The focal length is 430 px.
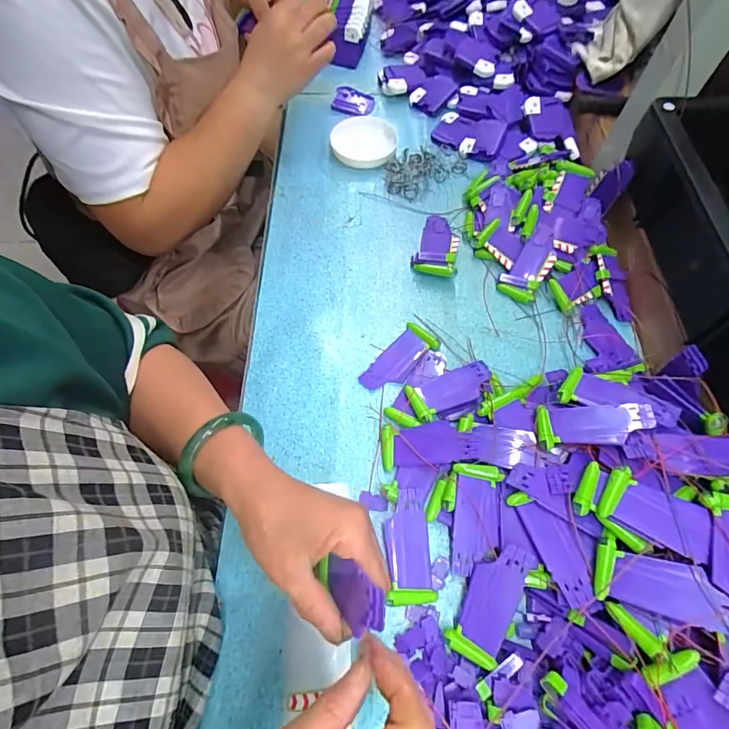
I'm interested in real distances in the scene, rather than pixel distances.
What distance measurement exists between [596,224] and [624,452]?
285 millimetres

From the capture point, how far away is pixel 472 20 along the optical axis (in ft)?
2.15

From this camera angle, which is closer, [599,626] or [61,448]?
[61,448]

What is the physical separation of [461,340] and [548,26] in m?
0.51

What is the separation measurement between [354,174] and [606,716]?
1.982 ft

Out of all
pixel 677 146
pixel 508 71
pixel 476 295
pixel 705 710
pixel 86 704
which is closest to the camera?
pixel 86 704

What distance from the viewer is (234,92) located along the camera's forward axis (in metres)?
0.49

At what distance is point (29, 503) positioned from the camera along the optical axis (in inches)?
7.83

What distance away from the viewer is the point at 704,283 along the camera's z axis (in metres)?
0.37

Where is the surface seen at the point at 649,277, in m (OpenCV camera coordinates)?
(0.304, -0.092, 0.453)

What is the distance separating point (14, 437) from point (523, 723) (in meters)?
0.36

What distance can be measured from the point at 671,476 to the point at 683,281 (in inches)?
7.19

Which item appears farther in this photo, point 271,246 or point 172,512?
point 271,246

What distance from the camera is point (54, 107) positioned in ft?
1.36

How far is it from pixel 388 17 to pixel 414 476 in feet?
2.62

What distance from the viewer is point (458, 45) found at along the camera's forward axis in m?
0.64

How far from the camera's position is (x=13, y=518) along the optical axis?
0.19 metres

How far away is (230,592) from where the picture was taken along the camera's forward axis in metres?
0.36

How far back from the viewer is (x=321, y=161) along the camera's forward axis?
60.4 cm

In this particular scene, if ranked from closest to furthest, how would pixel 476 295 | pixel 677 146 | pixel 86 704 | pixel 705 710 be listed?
pixel 86 704
pixel 705 710
pixel 677 146
pixel 476 295

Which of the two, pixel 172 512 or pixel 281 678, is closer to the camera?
pixel 172 512

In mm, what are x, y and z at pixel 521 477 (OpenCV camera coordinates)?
(132, 95, 359)

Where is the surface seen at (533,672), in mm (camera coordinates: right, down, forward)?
(123, 223, 308)
